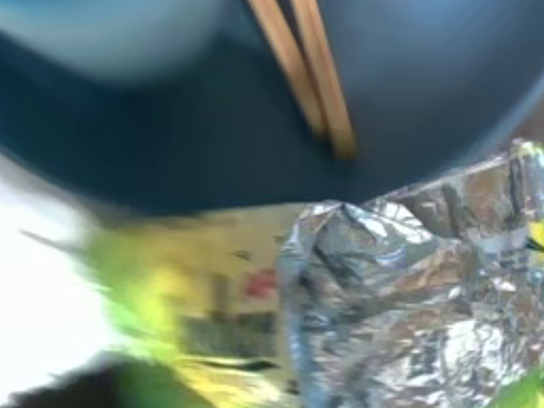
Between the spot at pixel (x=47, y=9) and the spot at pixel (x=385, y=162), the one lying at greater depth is the spot at pixel (x=385, y=162).
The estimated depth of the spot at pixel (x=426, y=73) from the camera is 8.6 inches.
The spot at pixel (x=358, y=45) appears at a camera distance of 8.9 inches.
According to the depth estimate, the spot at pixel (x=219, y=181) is 8.3 inches from the camera.
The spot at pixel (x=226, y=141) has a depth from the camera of 8.7 inches.
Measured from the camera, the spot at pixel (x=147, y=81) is 8.8 inches away.
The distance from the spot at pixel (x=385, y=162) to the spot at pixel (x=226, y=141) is 2.0 inches.
